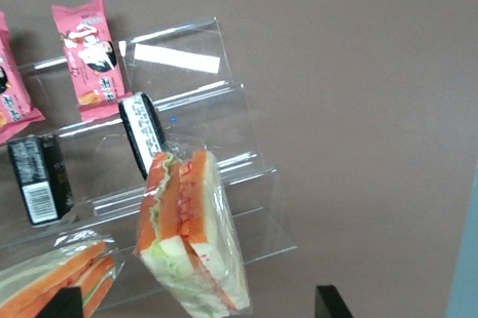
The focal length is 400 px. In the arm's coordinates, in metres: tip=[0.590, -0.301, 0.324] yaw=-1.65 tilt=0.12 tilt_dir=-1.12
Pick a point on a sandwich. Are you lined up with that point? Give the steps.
Sandwich: pixel (191, 230)
Spot straight below the gripper: (198, 239)
Gap right in the image ≈ -0.003 m
Gap up in the image ≈ 0.004 m
Image right, in the arm's axes = (cos(yaw), sin(yaw)) = (cos(-1.65), sin(-1.65)) = (-0.079, -0.997)
Image up, in the arm's axes = (-sin(yaw), cos(yaw)) = (0.997, -0.079)
Move = gap right × image right + gap up × image up = -0.003 × (-0.079, -0.997) + 0.004 × (0.997, -0.079) = (0.004, 0.003) m
New position = tip + move = (0.590, -0.301) + (0.004, 0.003) = (0.594, -0.298) m
Length of the move = √(0.004² + 0.003²) = 0.005 m
Lined up (within 0.02 m)? 0.005 < 0.02, so yes
